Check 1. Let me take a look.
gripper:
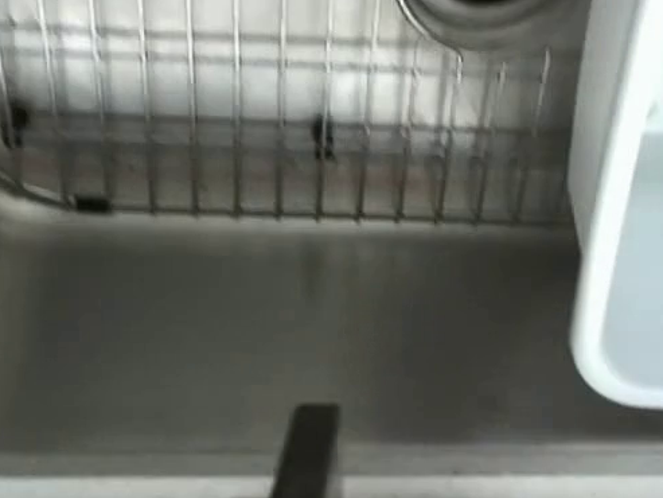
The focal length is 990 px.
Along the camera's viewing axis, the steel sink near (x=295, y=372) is 56.8 centimetres out.
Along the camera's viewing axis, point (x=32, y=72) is 62.1 centimetres out.
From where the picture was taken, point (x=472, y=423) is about 53.8 centimetres away.
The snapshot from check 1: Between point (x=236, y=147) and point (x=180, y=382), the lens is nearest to point (x=180, y=382).
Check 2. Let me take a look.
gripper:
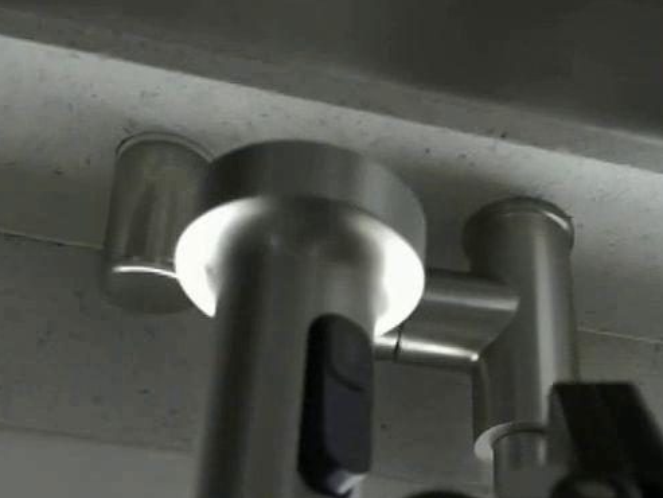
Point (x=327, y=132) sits 43.0 centimetres from the camera.
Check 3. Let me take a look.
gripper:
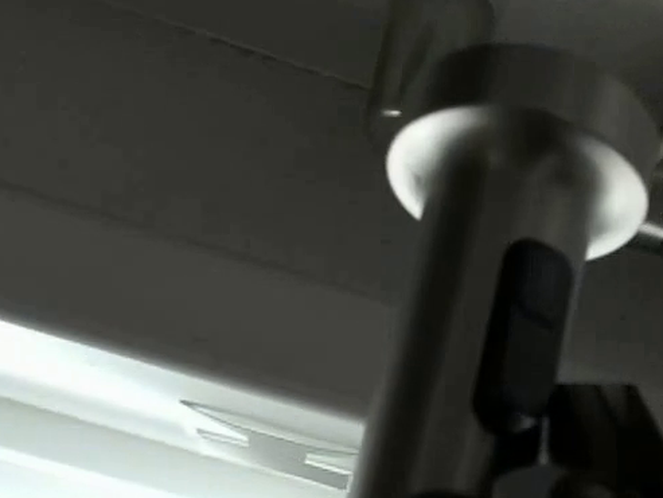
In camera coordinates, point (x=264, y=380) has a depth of 38.5 centimetres.
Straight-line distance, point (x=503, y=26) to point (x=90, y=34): 18.2 centimetres.
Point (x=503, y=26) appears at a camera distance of 41.1 centimetres.
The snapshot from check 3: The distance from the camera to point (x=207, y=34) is 46.5 centimetres.
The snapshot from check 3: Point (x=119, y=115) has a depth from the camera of 44.0 centimetres.
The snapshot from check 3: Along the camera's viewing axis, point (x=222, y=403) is 39.6 centimetres out.
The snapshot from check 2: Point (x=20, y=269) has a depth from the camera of 47.9 centimetres.
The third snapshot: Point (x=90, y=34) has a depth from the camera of 45.6 centimetres.
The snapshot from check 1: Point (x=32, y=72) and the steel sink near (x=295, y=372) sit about 24.2 centimetres from each other.
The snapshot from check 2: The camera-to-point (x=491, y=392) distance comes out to 41.1 centimetres.
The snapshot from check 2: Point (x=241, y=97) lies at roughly 41.7 centimetres from the camera.
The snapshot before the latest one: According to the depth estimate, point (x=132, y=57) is 41.0 centimetres from the camera.
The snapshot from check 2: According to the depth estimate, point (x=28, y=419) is 43.4 centimetres from the camera.
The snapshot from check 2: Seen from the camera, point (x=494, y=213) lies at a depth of 45.4 centimetres.
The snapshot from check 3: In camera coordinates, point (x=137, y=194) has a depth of 42.5 centimetres.
